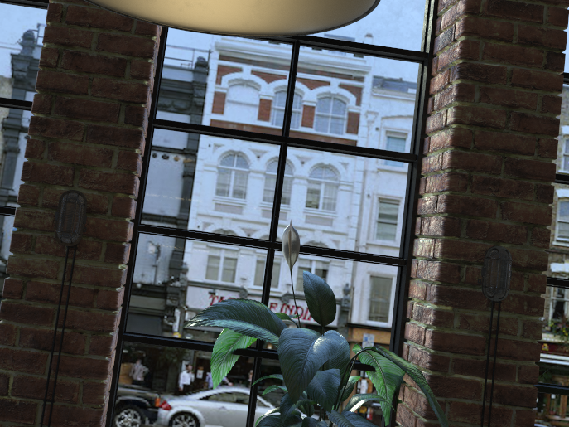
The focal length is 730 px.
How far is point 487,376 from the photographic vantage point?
7.06ft

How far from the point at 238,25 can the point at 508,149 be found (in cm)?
114

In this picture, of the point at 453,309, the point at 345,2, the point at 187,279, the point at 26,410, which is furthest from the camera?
the point at 187,279

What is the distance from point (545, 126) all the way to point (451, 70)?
315 millimetres

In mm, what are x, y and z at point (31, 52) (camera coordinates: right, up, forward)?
(-815, 518, 2268)

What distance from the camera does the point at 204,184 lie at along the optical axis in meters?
2.34

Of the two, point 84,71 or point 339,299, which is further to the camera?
point 339,299

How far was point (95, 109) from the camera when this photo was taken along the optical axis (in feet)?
6.60

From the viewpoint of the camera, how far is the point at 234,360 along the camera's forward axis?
2.32m

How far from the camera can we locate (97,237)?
6.56 ft

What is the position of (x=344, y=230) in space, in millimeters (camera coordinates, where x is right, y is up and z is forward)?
(194, -55, 2412)

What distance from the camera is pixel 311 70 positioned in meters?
2.41

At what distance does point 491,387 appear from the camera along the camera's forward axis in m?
2.15

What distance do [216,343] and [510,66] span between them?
1.21m

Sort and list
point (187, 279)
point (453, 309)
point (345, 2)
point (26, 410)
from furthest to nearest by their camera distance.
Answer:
point (187, 279) > point (453, 309) > point (26, 410) > point (345, 2)

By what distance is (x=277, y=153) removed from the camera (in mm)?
2385

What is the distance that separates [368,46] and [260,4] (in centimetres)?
114

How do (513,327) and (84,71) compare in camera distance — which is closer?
(84,71)

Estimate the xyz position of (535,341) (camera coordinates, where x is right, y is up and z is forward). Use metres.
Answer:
(0.72, -0.36, 2.20)

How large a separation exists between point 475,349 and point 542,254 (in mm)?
338

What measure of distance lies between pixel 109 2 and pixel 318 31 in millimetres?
373

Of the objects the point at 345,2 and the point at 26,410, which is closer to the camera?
the point at 345,2

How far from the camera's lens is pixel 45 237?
77.9 inches
